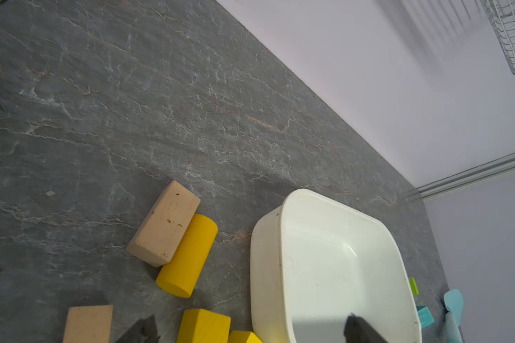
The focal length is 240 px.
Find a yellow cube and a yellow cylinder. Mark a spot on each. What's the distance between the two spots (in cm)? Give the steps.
Yellow cube: at (201, 335), depth ≈ 17.2 cm
Yellow cylinder: at (188, 254), depth ≈ 18.9 cm
Offset across the image ≈ 5.3 cm
Depth offset = 18.9 - 17.2 = 1.7 cm
Straight-line distance = √(offset across the image² + depth offset²) = √(5.3² + 1.7²) = 5.6 cm
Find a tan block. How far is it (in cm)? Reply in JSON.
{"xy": [165, 223], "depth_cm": 18.5}
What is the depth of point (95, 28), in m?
0.24
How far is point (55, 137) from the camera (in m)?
0.18
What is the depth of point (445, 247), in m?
0.69
